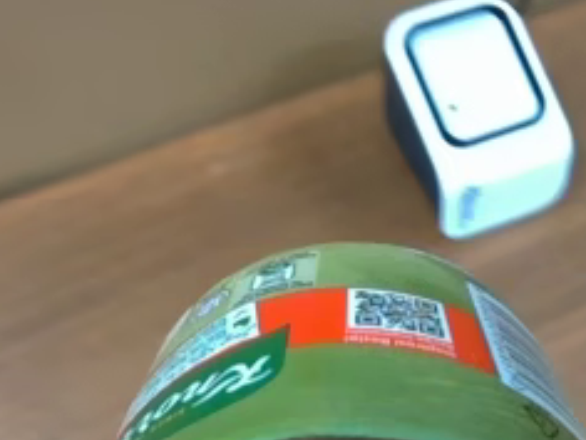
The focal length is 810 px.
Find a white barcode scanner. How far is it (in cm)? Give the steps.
Position in the image: (480, 125)
Edges: (426, 5), (520, 217)
Span in pixels = √((520 - 426)² + (217 - 5)²) = 232 px
Real span ≈ 14.2 cm
Distance from the camera = focal length × real span / span in pixels = 810 × 14.2 / 232 = 49.6 cm
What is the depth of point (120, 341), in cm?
48.9
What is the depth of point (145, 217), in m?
0.529
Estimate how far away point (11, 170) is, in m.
0.531
